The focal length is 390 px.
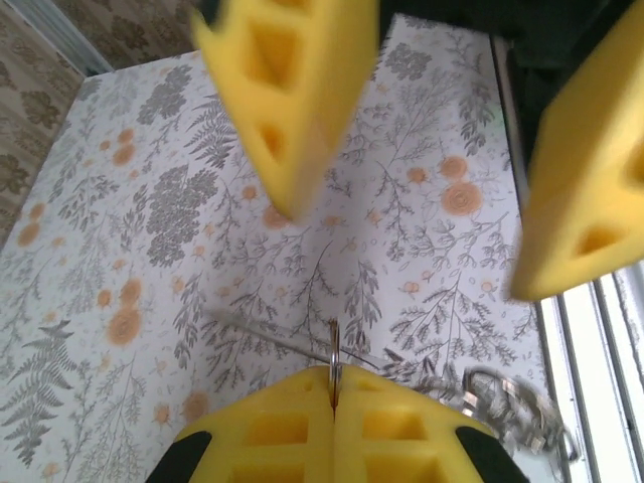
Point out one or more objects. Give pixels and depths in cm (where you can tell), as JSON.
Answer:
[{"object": "floral desk", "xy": [151, 201], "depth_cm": 53.2}, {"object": "keyring", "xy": [335, 349]}]

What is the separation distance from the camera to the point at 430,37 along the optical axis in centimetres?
51.9

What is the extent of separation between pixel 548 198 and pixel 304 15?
5.5cm

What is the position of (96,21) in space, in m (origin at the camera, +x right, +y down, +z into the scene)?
(-0.422, -0.405, 0.713)

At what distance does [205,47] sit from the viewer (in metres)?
0.07

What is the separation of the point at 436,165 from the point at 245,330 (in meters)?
0.27

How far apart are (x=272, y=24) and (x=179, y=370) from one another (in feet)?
1.33

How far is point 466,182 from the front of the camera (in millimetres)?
407

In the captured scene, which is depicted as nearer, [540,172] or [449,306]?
[540,172]

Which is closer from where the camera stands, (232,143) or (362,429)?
(362,429)

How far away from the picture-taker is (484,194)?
0.40 metres

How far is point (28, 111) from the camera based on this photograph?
673mm

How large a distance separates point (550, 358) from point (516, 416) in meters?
0.05

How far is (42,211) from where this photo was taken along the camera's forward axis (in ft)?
1.95

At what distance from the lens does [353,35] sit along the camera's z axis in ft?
0.28

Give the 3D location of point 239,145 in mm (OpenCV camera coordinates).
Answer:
(-116, -131, 531)

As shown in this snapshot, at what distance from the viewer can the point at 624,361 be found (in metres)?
0.30

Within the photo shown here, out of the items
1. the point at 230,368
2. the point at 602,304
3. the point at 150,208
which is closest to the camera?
the point at 602,304
